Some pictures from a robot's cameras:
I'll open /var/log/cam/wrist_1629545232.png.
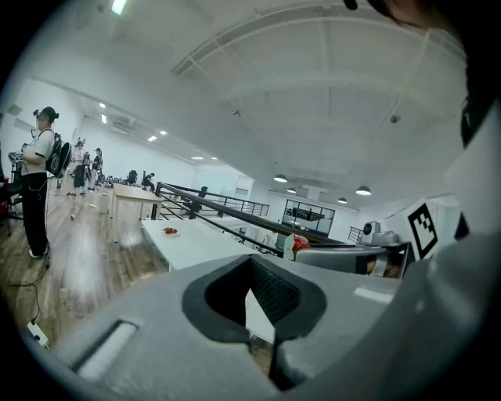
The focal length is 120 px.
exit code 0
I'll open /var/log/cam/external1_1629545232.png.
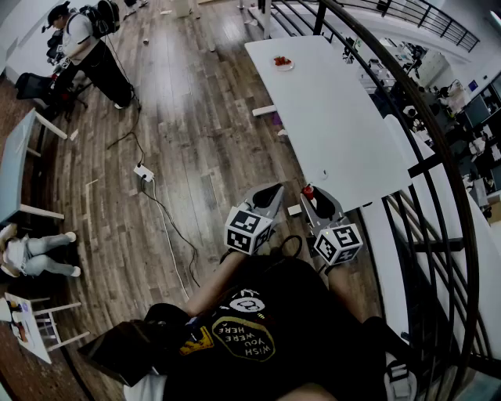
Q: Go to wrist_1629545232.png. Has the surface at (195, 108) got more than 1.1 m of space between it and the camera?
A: yes
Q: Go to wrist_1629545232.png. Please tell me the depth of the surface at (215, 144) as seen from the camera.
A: approx. 3.40 m
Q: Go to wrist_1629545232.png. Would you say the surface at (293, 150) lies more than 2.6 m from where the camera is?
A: yes
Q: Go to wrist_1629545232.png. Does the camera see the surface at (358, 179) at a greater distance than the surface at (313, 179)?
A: no
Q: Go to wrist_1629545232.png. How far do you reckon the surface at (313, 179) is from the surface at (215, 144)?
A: approx. 5.78 m
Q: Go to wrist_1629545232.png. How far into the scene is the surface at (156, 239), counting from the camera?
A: approx. 0.65 m
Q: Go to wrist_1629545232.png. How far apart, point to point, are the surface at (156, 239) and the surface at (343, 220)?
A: approx. 9.17 m
